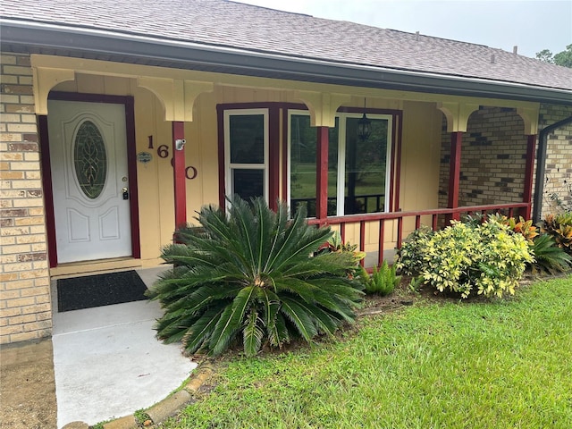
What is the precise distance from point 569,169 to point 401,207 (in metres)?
2.88

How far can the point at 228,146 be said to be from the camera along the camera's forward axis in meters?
6.18

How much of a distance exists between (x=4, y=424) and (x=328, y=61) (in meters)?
3.83

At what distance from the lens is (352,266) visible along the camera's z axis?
414cm

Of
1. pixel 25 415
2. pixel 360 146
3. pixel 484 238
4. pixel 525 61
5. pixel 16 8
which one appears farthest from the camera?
pixel 525 61

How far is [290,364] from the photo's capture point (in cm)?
329

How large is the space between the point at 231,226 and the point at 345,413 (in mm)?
1904

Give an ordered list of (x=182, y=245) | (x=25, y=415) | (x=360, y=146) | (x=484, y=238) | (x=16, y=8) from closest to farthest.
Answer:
(x=25, y=415) < (x=16, y=8) < (x=182, y=245) < (x=484, y=238) < (x=360, y=146)

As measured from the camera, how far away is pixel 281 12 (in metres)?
7.26

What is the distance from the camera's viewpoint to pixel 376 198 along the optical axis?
742 centimetres

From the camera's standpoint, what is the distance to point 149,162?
577 cm

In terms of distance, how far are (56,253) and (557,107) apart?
25.3 feet

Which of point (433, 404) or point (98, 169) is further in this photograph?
point (98, 169)

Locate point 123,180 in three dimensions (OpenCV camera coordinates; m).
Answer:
(-2.15, -0.45, 5.72)

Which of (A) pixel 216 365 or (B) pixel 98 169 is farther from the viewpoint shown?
(B) pixel 98 169

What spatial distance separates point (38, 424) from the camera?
254cm

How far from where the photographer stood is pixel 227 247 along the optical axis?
12.4 feet

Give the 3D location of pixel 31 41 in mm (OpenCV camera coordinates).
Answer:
(-1784, -1213, 3023)

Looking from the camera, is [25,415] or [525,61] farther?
[525,61]

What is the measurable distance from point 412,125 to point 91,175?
527cm

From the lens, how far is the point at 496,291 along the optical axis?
469cm

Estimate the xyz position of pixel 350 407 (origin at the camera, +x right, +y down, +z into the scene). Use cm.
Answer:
(41, 122, 274)

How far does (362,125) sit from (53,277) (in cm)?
495
